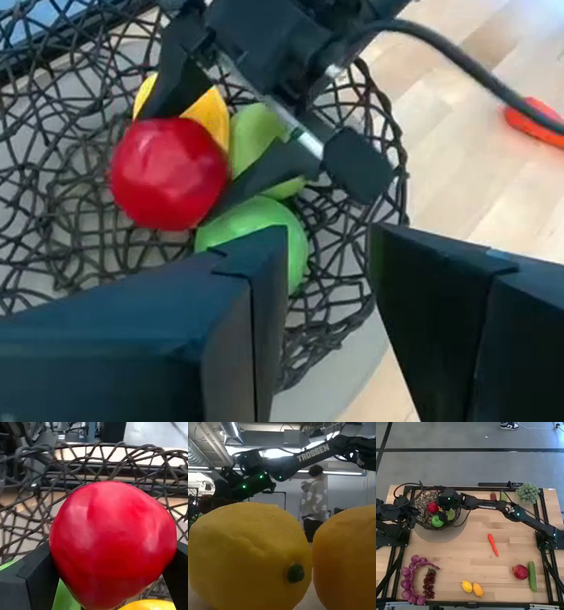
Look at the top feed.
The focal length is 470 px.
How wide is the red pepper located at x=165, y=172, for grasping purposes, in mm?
65
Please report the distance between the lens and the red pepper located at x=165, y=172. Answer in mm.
264
